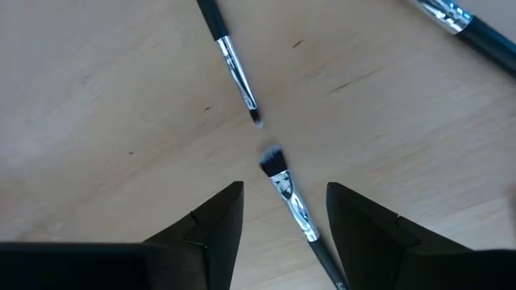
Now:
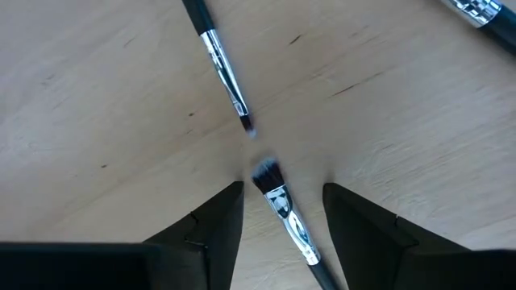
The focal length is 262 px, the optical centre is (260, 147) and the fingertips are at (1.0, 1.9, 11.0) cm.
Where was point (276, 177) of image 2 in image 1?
[280, 163]
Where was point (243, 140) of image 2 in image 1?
[252, 130]
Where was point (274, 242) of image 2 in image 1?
[278, 221]
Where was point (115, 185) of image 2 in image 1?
[140, 170]
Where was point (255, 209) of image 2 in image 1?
[262, 191]
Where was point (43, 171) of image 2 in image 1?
[81, 157]
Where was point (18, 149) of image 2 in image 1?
[59, 138]
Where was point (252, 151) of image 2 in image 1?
[260, 139]
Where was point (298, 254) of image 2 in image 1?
[300, 233]
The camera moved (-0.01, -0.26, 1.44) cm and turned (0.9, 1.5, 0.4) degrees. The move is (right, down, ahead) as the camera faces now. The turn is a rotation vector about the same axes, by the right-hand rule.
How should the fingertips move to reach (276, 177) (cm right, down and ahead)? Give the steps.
In image 1: (280, 163)
Lens distortion: small
With the camera's turn undone = (280, 163) rotated by (-0.9, -1.5, -0.4) degrees = (273, 167)
Shift in y = 167 - 177 = -10 px
Pixels from centre = 167 - 147 = 20 px
Depth = (focal length * move down - pixels from centre * move ahead) / shift = (262 * (-0.26) - 20 * 1.44) / (-10) = (-68.12 - 28.8) / (-10) = -96.92 / (-10) = 9.7 cm
Right of the camera = (x - centre x) * depth / focal length = (276 - 260) * 9.7 / 262 = 0.6 cm
Down from the camera = (y - centre y) * depth / focal length = (177 - 147) * 9.7 / 262 = 1.1 cm
From the fingertips = (right, down, depth) - fingertips = (0.6, 1.1, 9.7) - (1.0, 1.9, 11.0) = (-0.4, -0.8, -1.3) cm
Would the fingertips close on that exact spot? maybe
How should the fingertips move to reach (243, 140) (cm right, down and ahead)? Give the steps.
In image 1: (252, 130)
Lens distortion: small
With the camera's turn undone = (252, 130) rotated by (-0.9, -1.5, -0.4) degrees = (245, 134)
Shift in y = 134 - 140 = -6 px, too small to triangulate
Estimated depth: about 9.3 cm
Right of the camera = (x - centre x) * depth / focal length = (243 - 260) * 9.3 / 262 = -0.6 cm
Down from the camera = (y - centre y) * depth / focal length = (140 - 147) * 9.3 / 262 = -0.2 cm
From the fingertips = (right, down, depth) - fingertips = (-0.6, -0.2, 9.3) - (1.0, 1.9, 11.0) = (-1.6, -2.1, -1.7) cm
Would the fingertips close on that exact spot? no
